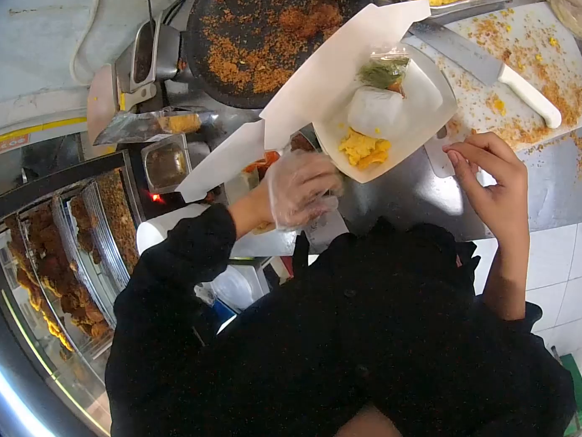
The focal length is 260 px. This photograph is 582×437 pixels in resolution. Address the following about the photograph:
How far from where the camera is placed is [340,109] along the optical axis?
1.235 ft

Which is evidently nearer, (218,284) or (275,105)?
(275,105)

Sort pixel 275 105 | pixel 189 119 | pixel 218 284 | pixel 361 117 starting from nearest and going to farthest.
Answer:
pixel 275 105
pixel 361 117
pixel 189 119
pixel 218 284

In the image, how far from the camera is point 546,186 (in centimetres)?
26.8

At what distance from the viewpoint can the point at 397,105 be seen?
315 mm

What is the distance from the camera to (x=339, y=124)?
39.7cm

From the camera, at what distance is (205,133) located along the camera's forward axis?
0.582 metres

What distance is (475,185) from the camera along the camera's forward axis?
0.653 ft

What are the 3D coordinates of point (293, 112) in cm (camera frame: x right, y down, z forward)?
(0.1, -13.1, 30.2)

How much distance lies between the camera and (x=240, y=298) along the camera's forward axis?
652mm

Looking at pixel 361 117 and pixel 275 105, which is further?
pixel 361 117

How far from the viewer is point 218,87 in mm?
404

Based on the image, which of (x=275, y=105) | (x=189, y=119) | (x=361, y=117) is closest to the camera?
(x=275, y=105)

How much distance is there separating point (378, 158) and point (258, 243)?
1.433ft

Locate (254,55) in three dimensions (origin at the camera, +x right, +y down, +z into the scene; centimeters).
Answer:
(-7.3, -27.7, 37.8)

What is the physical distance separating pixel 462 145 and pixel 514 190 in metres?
0.069

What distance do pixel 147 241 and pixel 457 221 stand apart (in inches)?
22.78

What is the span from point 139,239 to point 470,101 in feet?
2.141

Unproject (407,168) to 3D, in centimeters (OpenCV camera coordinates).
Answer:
(18.8, -8.1, 38.5)

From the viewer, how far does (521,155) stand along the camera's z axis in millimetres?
281

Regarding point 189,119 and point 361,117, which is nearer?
point 361,117

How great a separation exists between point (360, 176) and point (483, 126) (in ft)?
0.714

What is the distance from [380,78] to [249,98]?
0.206 m
